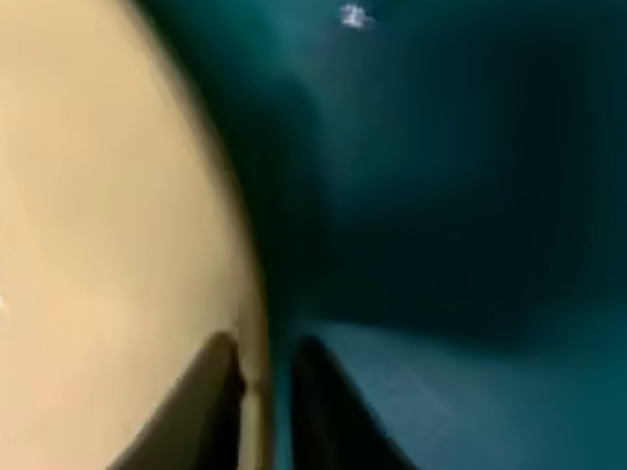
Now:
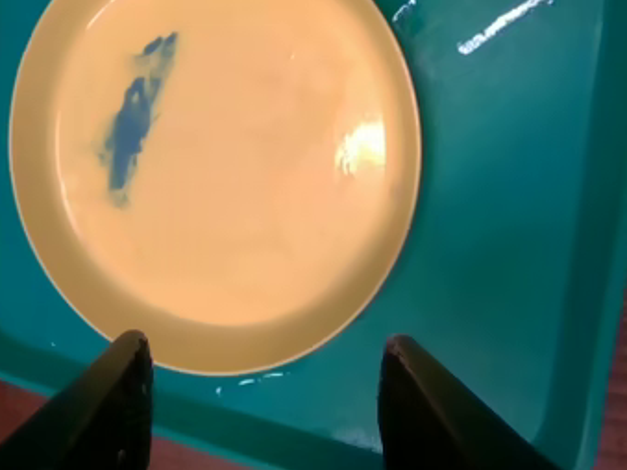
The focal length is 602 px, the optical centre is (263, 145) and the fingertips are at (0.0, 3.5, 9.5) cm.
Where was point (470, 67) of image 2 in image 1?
[378, 61]
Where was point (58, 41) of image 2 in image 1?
out of view
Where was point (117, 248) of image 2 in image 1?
out of view
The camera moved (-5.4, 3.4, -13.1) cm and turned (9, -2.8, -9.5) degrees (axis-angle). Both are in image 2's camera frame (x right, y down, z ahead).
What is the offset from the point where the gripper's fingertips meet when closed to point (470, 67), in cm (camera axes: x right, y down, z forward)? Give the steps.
Match in image 1: (378, 61)
Lens distortion: small
With the camera's turn undone = (378, 61) rotated by (-9, 2.8, 9.5) degrees = (412, 178)
Disparity in y = 178 - 67 = 111 px
Pixels from centre = 178 - 145 = 33 px
Depth = (focal length × move down - pixels from centre × move ahead) / disparity = (602 × 3.4 - 33 × (-13.1)) / 111 = (2046.8 - (-432.3)) / 111 = 2479.1 / 111 = 22.3 cm
Right of the camera = (x - centre x) × depth / focal length = (470 - 263) × 22.3 / 602 = 7.7 cm
Down from the camera = (y - centre y) × depth / focal length = (67 - 145) × 22.3 / 602 = -2.9 cm
From the fingertips = (right, down, depth) - fingertips = (7.7, -2.9, 22.3) - (0.0, 3.5, 9.5) = (7.7, -6.4, 12.8) cm
Between the fingers? no
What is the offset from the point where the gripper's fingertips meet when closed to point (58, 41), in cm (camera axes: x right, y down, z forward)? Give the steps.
Match in image 1: out of view, so can't triangulate
Depth by eye ≈ 27.7 cm
Right of the camera = (x - centre x) × depth / focal length = (58 - 263) × 27.7 / 602 = -9.4 cm
Down from the camera = (y - centre y) × depth / focal length = (41 - 145) × 27.7 / 602 = -4.8 cm
From the fingertips = (right, down, depth) - fingertips = (-9.4, -4.8, 27.7) - (0.0, 3.5, 9.5) = (-9.4, -8.3, 18.2) cm
Between the fingers? no
